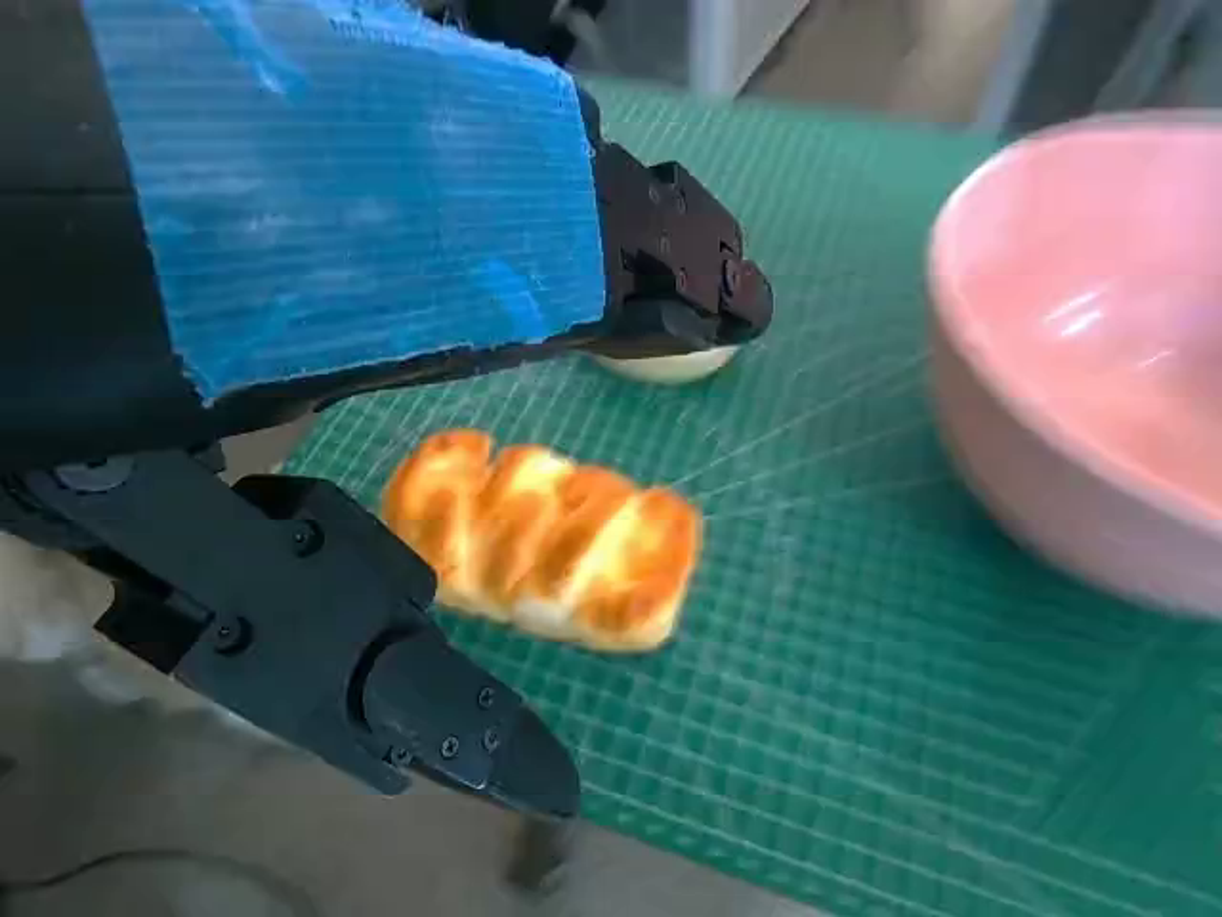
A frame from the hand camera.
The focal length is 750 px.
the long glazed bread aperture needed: 0.06 m.
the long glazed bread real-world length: 0.11 m.
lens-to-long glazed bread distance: 0.24 m.
